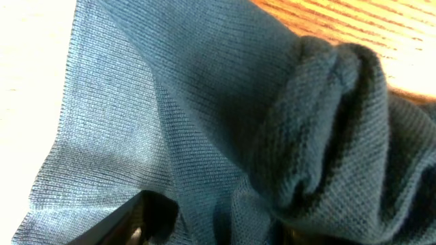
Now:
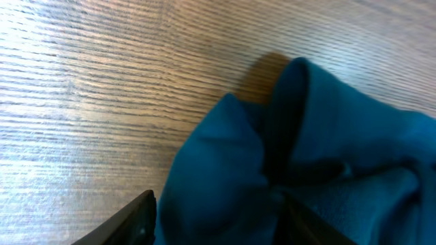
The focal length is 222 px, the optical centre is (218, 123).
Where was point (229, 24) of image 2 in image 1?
out of view
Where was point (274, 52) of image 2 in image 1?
out of view
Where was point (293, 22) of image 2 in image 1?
out of view
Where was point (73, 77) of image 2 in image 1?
out of view
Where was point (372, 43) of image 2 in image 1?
out of view
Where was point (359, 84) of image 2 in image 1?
out of view
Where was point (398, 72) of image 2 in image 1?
out of view
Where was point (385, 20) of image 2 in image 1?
out of view
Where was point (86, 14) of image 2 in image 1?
out of view
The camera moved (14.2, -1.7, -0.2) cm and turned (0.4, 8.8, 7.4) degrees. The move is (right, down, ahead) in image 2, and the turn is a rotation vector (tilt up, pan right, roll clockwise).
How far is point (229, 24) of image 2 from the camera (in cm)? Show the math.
Same point in image 1: out of view, so can't triangulate
Estimated depth ≈ 11.3 cm
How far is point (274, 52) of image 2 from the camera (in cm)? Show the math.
Same point in image 1: out of view, so can't triangulate
Estimated depth ≈ 12.5 cm
